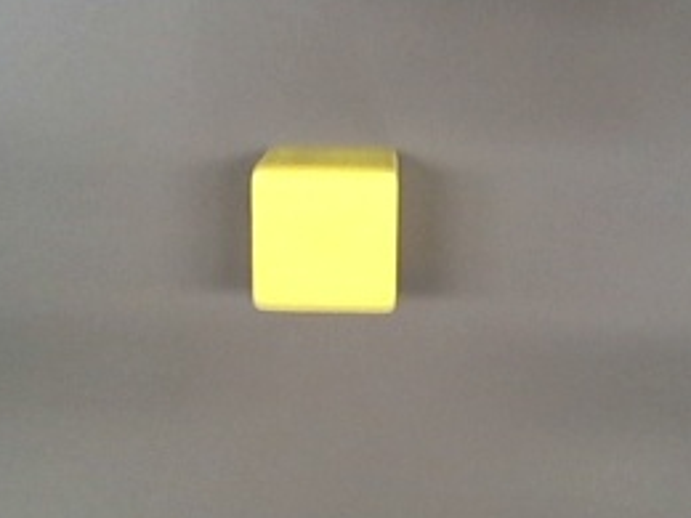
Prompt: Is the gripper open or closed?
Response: I can't tell, because no gripper fingers are visible in the photo.

Prompt: How much farther than point (657, 25) is point (142, 455) from the camera? Round it.
Response: 2 inches

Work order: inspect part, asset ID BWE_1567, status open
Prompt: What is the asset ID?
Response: BWE_1567

Prompt: Work out how far point (360, 88) is from the camera's viewpoint. Round it.
Response: 15 inches

Prompt: Estimate depth: the block seen at (325, 229). Round it.
Response: 14 inches

Prompt: Would you say point (219, 224) lies more than 23 inches from where the camera is? (Y/N)
Response: N

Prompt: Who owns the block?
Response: The photo doesn't show who owns the block, so I can't tell.

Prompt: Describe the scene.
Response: A single yellow block with slightly rounded edges is near the middle of the view. The background is a plain, slightly blurry grey surface, with soft shadows on either side of the block. Nothing else is visible.

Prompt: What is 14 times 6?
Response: 14 times 6 is 84.

